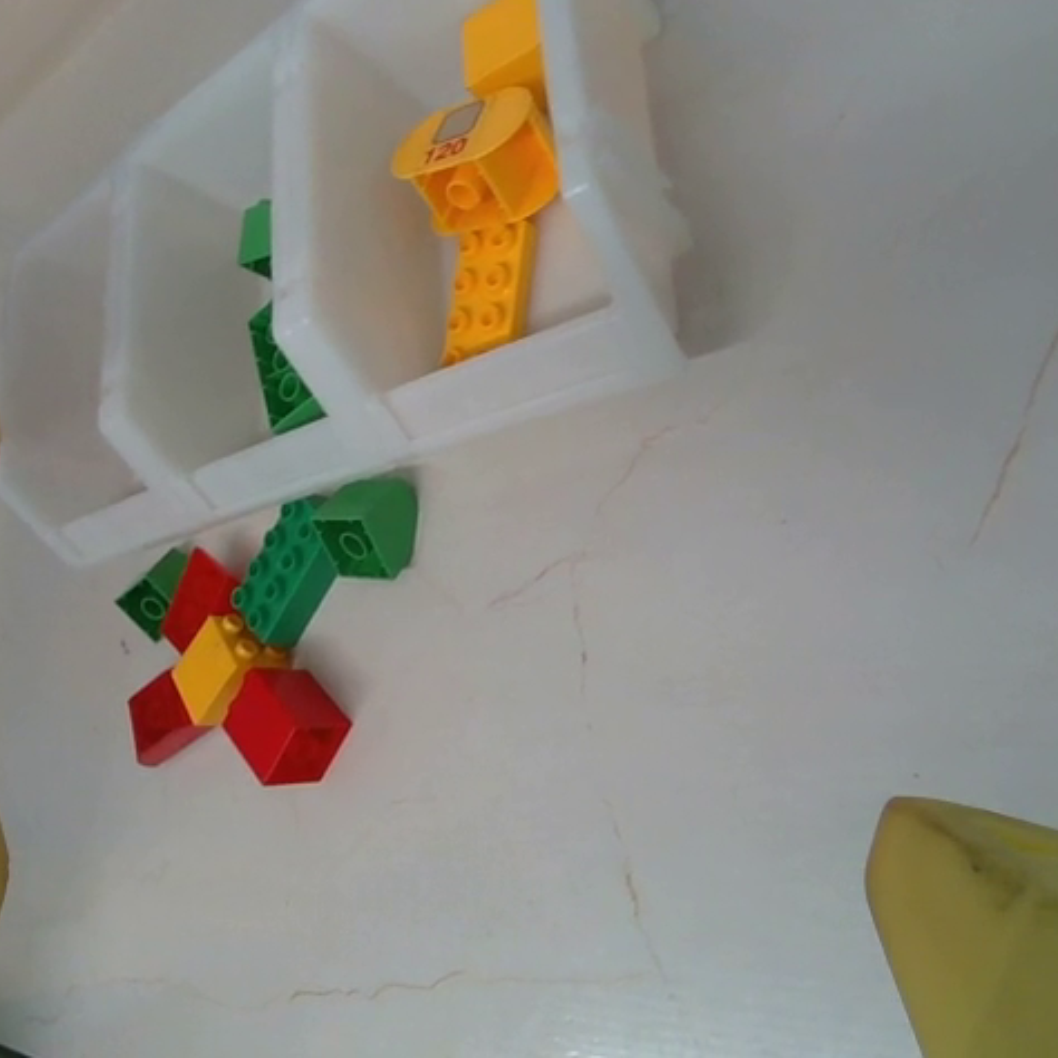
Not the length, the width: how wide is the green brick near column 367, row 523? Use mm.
41
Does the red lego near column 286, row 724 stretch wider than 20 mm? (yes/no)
Yes
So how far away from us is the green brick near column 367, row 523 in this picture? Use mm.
342
